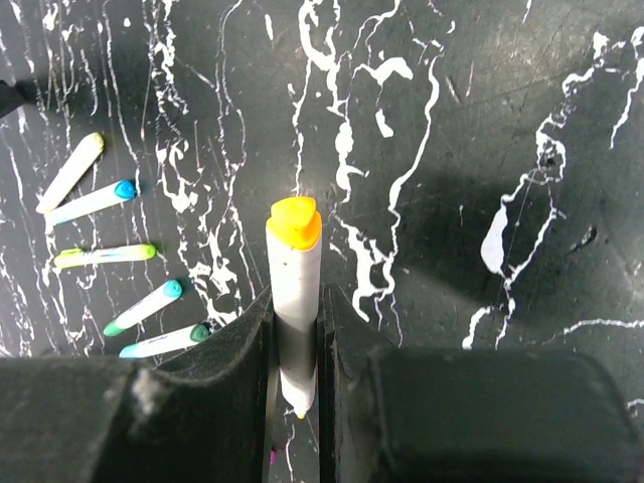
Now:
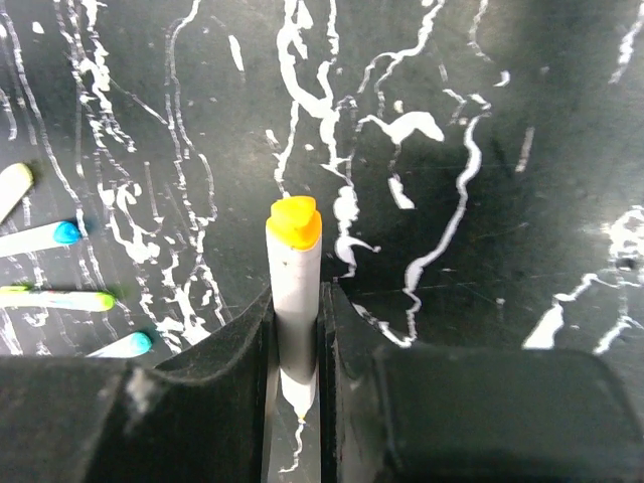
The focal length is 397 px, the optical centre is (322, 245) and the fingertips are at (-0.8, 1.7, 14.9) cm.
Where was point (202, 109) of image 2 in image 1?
[241, 72]
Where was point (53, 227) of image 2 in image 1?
[113, 186]
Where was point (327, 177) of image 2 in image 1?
[331, 118]
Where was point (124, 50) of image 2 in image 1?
[188, 33]
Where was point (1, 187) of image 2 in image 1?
[78, 154]
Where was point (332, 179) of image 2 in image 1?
[334, 119]
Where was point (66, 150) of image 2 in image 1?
[134, 119]
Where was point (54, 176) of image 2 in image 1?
[121, 142]
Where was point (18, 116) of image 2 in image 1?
[101, 94]
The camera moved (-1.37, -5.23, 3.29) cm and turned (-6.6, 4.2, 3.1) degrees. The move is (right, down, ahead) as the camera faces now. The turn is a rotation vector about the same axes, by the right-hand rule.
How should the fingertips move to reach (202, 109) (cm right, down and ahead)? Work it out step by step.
Match in image 1: (241, 72)
Lens distortion: small
Without the rotation = (241, 72) rotated by (6.6, -4.2, -3.1) degrees = (193, 16)
Shift in y = 16 - 109 = -93 px
Pixels from centre = 16 - 245 = -229 px
Depth = (focal length * move down - pixels from centre * move ahead) / shift = (397 * (-5.23) - (-229) * 3.29) / (-93) = (-2076.31 - (-753.41)) / (-93) = -1322.9 / (-93) = 14.2 cm
Right of the camera = (x - centre x) * depth / focal length = (202 - 322) * 14.2 / 397 = -4.3 cm
Down from the camera = (y - centre y) * depth / focal length = (109 - 245) * 14.2 / 397 = -4.9 cm
Offset = (right, down, depth) - fingertips = (-4.3, -4.9, 14.2) - (-0.8, 1.7, 14.9) = (-3.5, -6.6, -0.7) cm
Between the fingers? no
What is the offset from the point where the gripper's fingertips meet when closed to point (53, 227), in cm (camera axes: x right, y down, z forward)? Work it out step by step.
Match in image 1: (113, 186)
Lens distortion: small
Without the rotation = (113, 186) rotated by (6.6, -4.2, -3.1) degrees = (64, 148)
Shift in y = 148 - 227 = -79 px
Pixels from centre = 148 - 245 = -97 px
Depth = (focal length * move down - pixels from centre * move ahead) / shift = (397 * (-5.23) - (-97) * 3.29) / (-79) = (-2076.31 - (-319.13)) / (-79) = -1757.18 / (-79) = 22.2 cm
Right of the camera ~ -15.2 cm
Down from the camera ~ -1.0 cm
Offset = (right, down, depth) - fingertips = (-15.2, -1.0, 22.2) - (-0.8, 1.7, 14.9) = (-14.4, -2.7, 7.3) cm
Between the fingers? no
